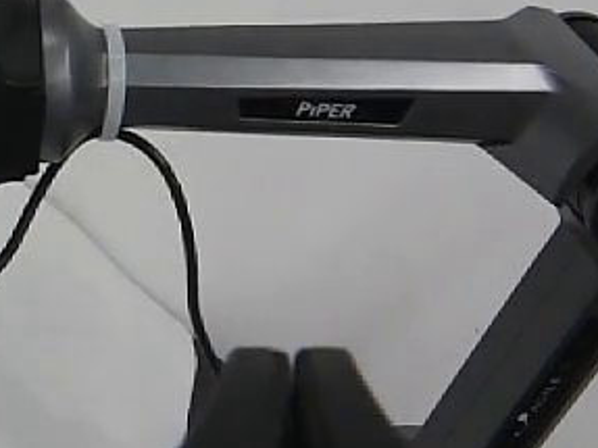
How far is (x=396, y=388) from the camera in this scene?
2.675 ft

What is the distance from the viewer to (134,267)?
2.581ft

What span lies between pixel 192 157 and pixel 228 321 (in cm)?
14.3

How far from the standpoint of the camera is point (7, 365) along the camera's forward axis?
63.1 centimetres

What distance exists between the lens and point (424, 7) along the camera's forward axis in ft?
2.093

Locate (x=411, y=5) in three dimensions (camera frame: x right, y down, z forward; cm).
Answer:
(7.1, -13.7, 63.8)

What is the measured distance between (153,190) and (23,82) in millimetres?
453

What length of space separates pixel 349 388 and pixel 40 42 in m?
0.232

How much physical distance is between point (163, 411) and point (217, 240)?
125 millimetres

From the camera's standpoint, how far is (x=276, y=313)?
0.787 meters

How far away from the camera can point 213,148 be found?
2.349 ft

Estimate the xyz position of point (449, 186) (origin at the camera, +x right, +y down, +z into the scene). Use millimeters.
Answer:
(105, -27, 727)

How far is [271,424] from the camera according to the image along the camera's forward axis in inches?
3.87

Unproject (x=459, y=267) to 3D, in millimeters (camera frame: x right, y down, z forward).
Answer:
(117, 31, 761)

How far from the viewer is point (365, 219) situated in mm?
742

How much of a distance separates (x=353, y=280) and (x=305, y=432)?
2.198 feet

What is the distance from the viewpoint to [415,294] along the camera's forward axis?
30.42 inches
